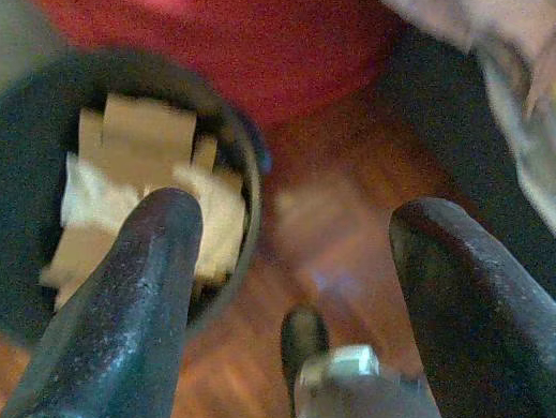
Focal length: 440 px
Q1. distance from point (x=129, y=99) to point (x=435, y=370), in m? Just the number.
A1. 0.441

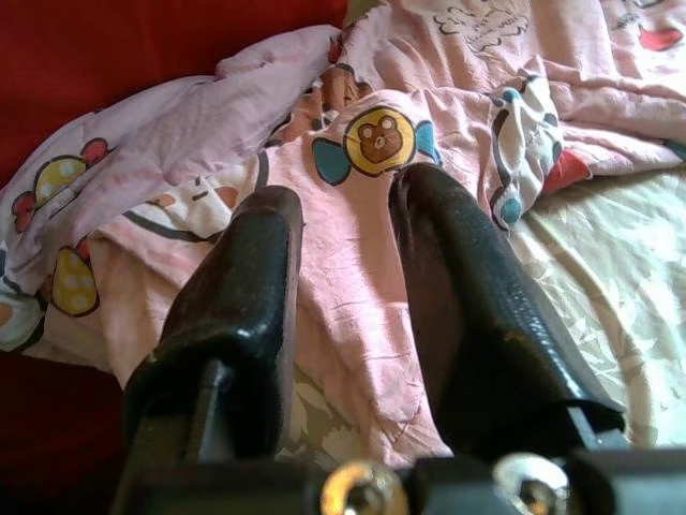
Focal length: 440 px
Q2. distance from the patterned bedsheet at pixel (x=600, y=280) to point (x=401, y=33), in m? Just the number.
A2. 0.465

